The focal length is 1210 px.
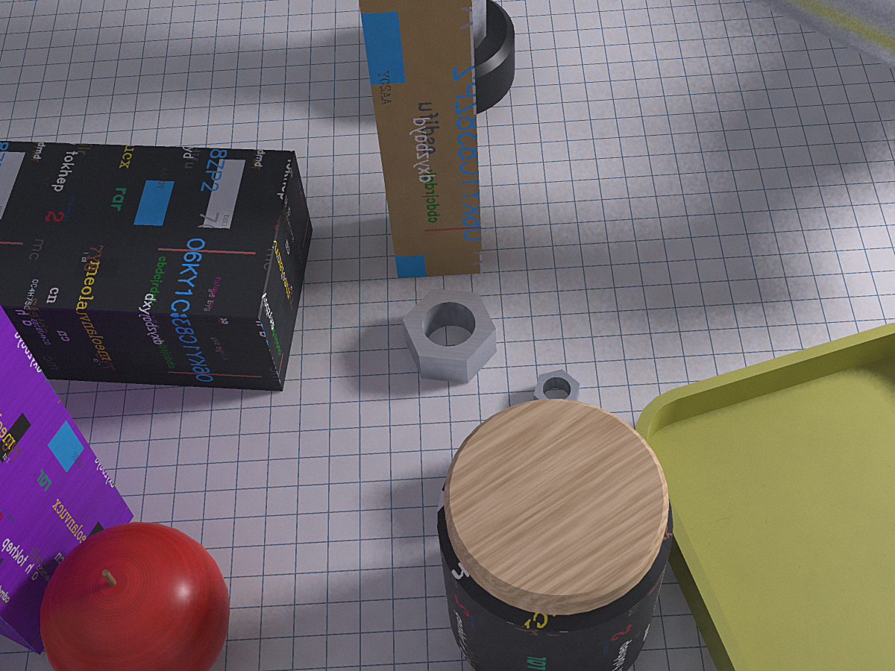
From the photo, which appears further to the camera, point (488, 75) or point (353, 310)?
point (488, 75)

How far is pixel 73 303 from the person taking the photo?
1.740 ft

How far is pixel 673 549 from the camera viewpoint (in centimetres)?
50.5

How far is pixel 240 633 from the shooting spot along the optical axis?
0.510m

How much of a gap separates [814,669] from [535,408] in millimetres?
167

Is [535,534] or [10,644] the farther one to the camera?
[10,644]

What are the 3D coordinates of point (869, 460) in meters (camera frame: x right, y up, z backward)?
(0.187, -0.055, -0.536)

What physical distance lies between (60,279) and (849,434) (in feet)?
1.182

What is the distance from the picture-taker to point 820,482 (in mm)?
531

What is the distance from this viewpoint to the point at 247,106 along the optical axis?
2.218ft

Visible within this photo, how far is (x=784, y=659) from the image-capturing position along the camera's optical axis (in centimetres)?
48.9

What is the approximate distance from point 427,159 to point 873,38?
193 millimetres

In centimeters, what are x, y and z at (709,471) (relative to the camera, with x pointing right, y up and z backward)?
(11.7, -6.1, -53.7)

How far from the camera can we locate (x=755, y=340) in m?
0.576

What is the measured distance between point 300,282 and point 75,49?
0.752 feet

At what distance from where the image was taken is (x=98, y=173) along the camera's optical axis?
57.1 centimetres

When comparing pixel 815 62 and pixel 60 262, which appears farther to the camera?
pixel 815 62
